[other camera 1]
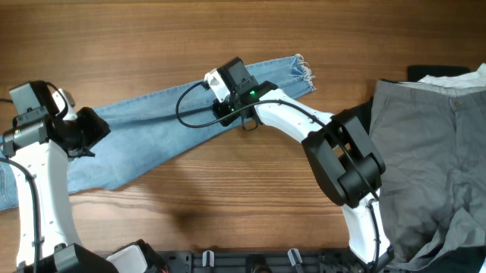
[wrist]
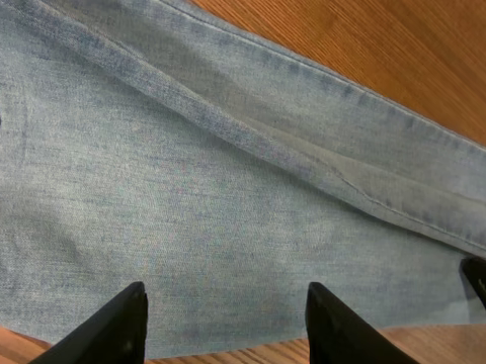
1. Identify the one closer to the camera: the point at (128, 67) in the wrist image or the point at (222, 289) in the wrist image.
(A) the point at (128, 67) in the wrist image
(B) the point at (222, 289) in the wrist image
A
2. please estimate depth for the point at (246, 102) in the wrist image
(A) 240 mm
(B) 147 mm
A
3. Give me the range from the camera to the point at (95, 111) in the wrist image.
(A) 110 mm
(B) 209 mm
B
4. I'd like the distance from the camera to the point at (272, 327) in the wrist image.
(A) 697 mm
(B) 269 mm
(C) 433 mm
B
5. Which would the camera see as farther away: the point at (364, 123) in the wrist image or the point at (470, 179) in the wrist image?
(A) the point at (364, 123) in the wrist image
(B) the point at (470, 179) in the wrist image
B
